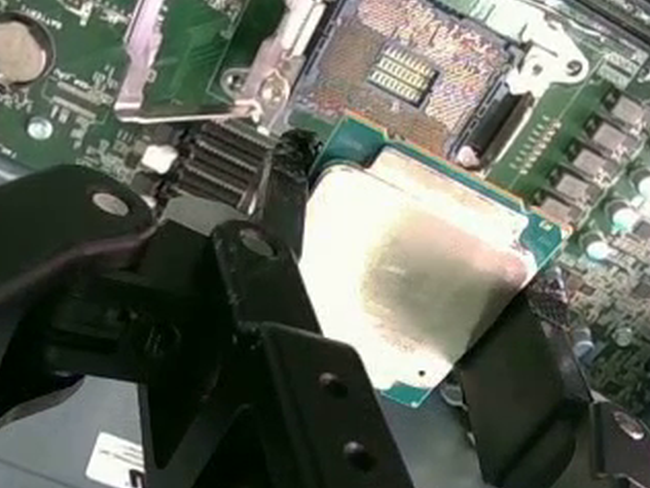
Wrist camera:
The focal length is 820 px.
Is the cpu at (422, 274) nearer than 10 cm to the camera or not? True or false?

False

